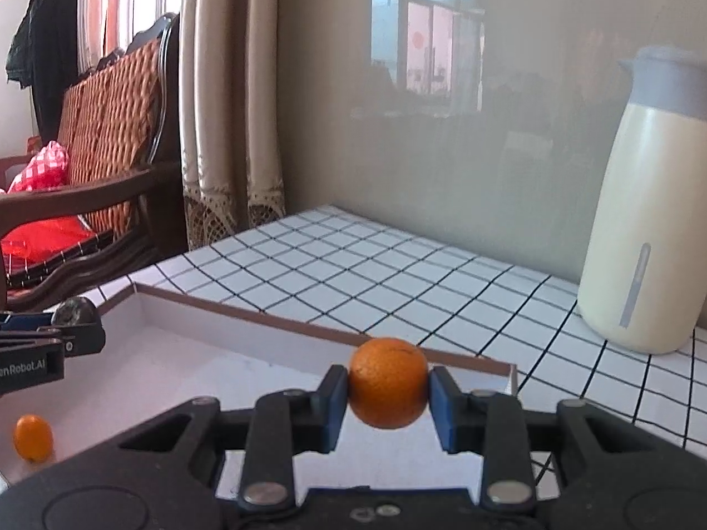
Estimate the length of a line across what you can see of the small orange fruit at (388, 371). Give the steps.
Physical span ≈ 3.1 cm
Opposite edges: (388, 338), (388, 429)
Span in pixels = 429 − 338 = 91 px
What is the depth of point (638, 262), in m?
0.309
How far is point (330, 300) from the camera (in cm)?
41.3
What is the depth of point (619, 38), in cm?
34.2
